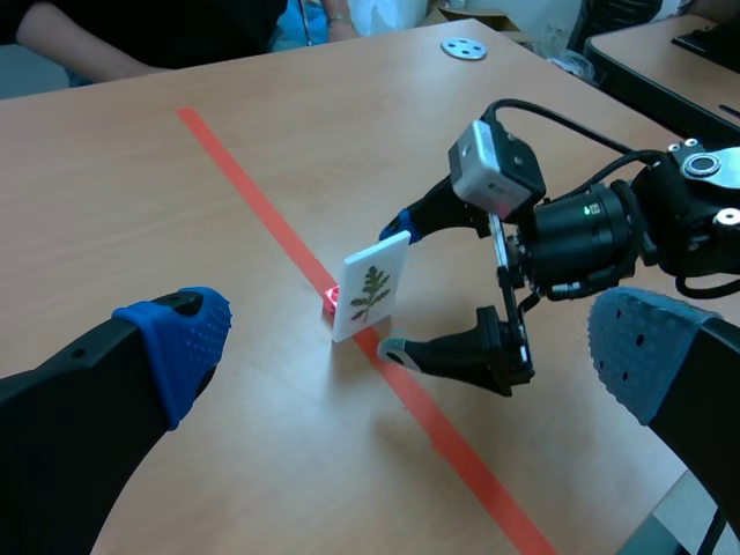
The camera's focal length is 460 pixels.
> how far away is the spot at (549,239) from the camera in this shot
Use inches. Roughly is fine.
about 11 in
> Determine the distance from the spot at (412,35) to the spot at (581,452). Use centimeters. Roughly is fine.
about 70 cm
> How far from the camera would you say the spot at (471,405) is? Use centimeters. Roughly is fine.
about 34 cm
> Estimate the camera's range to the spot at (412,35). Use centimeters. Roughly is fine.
about 76 cm
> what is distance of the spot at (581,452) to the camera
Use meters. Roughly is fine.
about 0.33 m
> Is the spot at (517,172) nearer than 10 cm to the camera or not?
no
